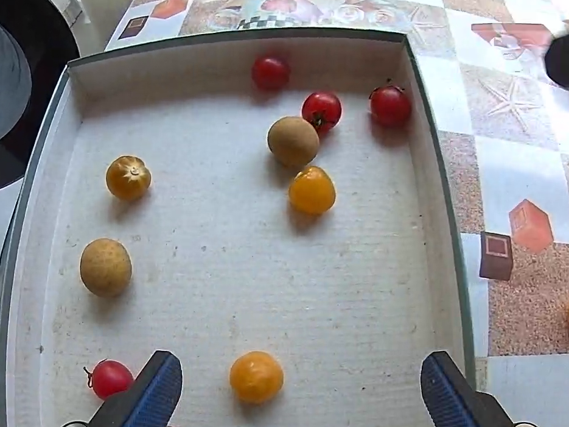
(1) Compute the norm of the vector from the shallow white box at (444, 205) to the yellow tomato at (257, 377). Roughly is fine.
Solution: About 11 cm apart.
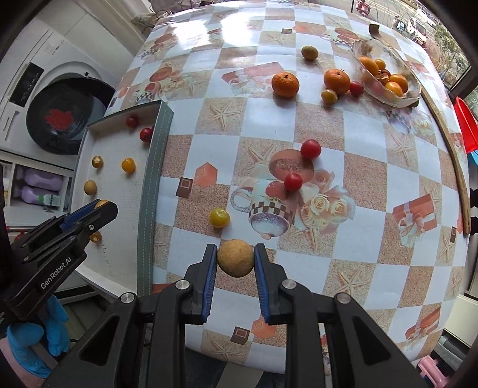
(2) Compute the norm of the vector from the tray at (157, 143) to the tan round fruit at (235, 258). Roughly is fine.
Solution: About 19 cm apart.
